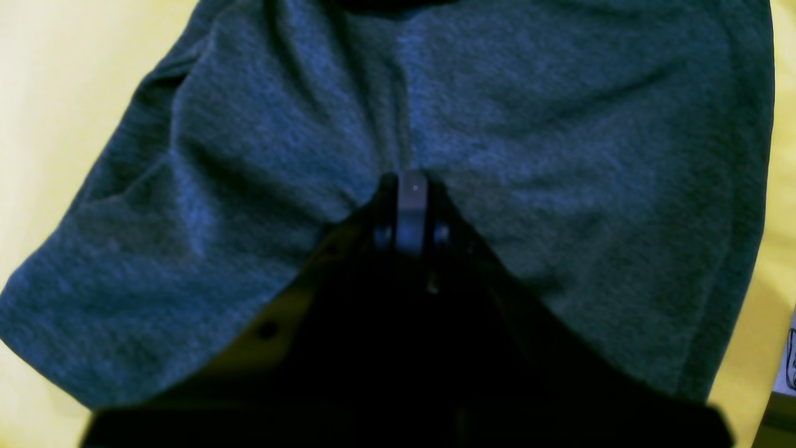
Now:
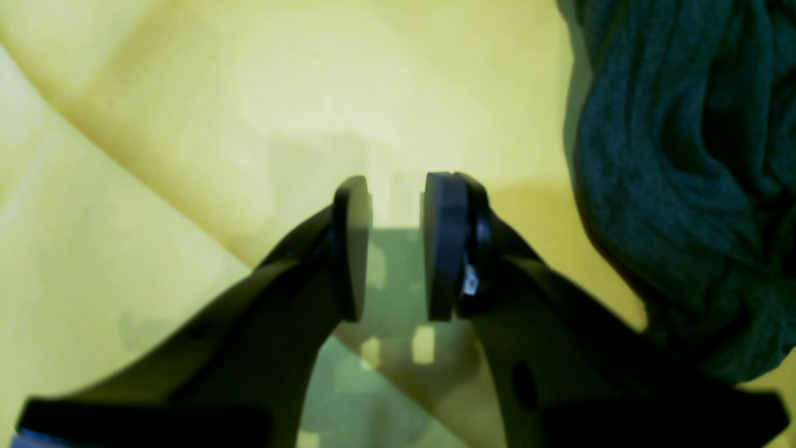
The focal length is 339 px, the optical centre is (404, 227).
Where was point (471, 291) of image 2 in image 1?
on the gripper
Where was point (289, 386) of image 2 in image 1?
on the gripper
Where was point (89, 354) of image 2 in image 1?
out of view
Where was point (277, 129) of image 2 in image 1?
out of view
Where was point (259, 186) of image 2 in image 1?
out of view
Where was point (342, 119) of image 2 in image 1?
out of view
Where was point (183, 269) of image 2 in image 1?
out of view
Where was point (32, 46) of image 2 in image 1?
out of view
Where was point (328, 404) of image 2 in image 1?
out of view
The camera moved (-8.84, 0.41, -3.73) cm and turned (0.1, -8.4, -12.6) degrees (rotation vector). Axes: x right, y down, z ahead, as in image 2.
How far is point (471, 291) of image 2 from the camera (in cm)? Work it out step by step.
In image 1: it moves with the camera, so can't triangulate
Estimated depth ≈ 8.8 cm
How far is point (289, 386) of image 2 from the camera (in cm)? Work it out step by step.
In image 1: it moves with the camera, so can't triangulate
Estimated depth ≈ 7.7 cm
